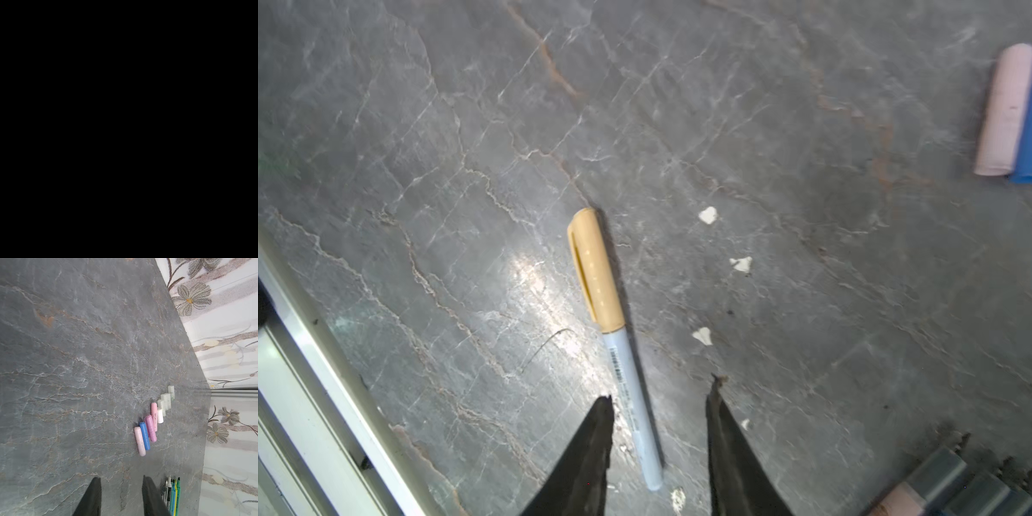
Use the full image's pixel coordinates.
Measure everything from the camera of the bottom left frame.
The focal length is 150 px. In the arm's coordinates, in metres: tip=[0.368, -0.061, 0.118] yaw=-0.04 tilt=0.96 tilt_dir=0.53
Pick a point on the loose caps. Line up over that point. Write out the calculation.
Loose caps: at (149, 426)
Going straight down, the gripper lands at: (40, 446)
Offset right in the picture ≈ 0.204 m
Offset up in the picture ≈ -0.009 m (measured parallel to the ground, though from here the point appears above the landing spot)
Picture right, in the arm's axes = (cos(yaw), sin(yaw)) = (cos(-0.04), sin(-0.04)) = (0.999, -0.040)
Picture up, in the arm's axes = (-sin(yaw), cos(yaw)) = (0.040, 0.999)
Move = offset right * picture right + offset up * picture up = 0.204 * (0.999, -0.040) + (-0.009) * (0.040, 0.999) = (0.203, -0.017) m
Target = tip + move = (0.368, -0.061) + (0.203, -0.017) = (0.571, -0.078) m
Distance to move = sqrt(0.203^2 + (-0.017)^2) = 0.204 m
Lined up before the move (within 0.02 m)? 0.204 >= 0.02, so no
